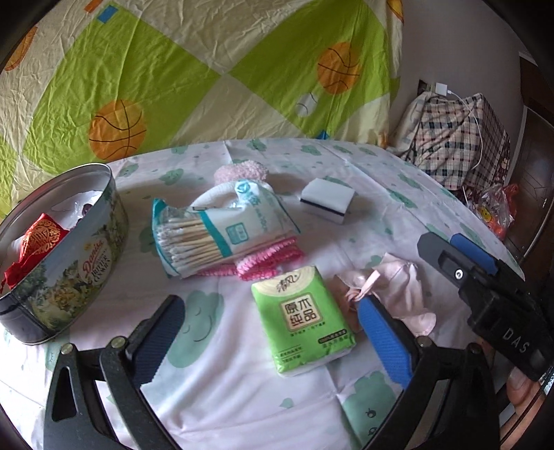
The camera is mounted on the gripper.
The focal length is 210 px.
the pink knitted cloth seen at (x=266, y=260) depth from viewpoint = 18 cm
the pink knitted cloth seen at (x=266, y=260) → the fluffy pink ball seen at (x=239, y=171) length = 13 cm
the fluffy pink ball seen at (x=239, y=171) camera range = 25 cm
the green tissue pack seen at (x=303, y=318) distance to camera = 12 cm
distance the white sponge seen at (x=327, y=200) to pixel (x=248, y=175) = 10 cm
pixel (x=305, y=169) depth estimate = 36 cm
